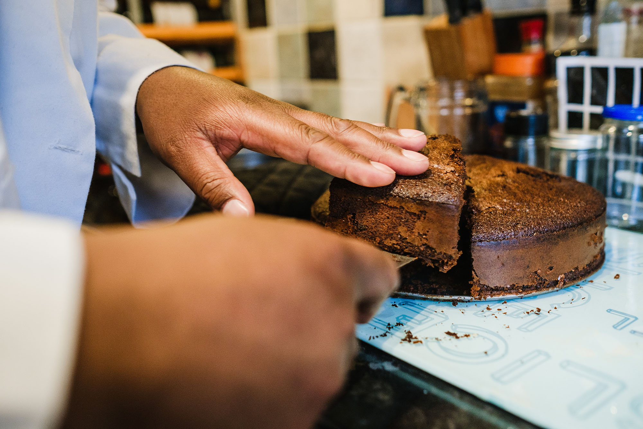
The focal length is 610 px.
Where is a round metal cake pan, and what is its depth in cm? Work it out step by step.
Pixel: (477, 299)
Edge pixels: (394, 297), (575, 283)
Size in pixels = √((575 - 394)² + (297 - 283)²) = 182 px
Real size ≈ 14.1 cm
Distance = focal length · real size / size in pixels = 610 · 14.1 / 182 = 47.3 cm
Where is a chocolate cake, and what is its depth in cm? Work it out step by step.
Pixel: (513, 232)
Edge pixels: (331, 227), (603, 214)
Size in pixels = √((603 - 331)² + (227 - 214)²) = 272 px
Real size ≈ 21.6 cm
Distance = focal length · real size / size in pixels = 610 · 21.6 / 272 = 48.4 cm
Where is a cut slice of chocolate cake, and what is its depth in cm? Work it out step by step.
Pixel: (409, 207)
Edge pixels: (326, 225), (464, 191)
Size in pixels = √((464 - 326)² + (225 - 191)²) = 142 px
Real size ≈ 10.8 cm
Distance = focal length · real size / size in pixels = 610 · 10.8 / 142 = 46.4 cm
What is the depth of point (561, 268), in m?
0.48
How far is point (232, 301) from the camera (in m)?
0.28
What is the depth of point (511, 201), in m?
0.48
